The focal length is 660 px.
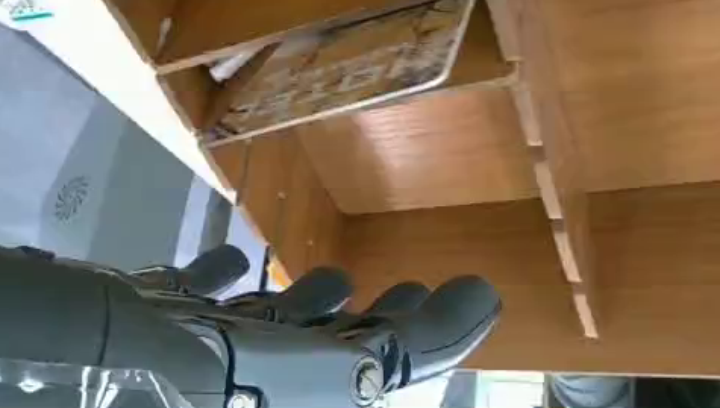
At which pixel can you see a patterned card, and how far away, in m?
(347, 64), 0.133 m

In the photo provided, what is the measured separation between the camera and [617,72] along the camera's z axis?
0.20 meters

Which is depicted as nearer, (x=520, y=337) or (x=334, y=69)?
(x=334, y=69)

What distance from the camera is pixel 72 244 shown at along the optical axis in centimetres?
109.9

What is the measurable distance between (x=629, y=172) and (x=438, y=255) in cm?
7.2

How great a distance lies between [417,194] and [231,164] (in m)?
0.08

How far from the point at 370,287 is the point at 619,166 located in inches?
3.86

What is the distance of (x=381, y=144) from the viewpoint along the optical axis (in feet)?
0.79

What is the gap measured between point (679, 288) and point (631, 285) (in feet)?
0.04

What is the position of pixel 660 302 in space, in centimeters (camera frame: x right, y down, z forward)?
(9.2, 3.0, 21.3)

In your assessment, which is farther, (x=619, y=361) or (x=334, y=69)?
(x=619, y=361)

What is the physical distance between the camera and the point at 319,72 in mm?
138

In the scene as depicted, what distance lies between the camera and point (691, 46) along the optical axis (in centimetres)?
18.6

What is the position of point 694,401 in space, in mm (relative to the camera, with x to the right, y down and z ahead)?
(322, 189, 683)

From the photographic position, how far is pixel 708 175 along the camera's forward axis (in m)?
0.22

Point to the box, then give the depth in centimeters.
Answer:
(719, 49), 18.6 centimeters

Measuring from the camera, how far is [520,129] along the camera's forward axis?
0.22 m

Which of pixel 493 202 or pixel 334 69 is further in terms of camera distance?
pixel 493 202

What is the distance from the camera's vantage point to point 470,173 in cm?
24.3
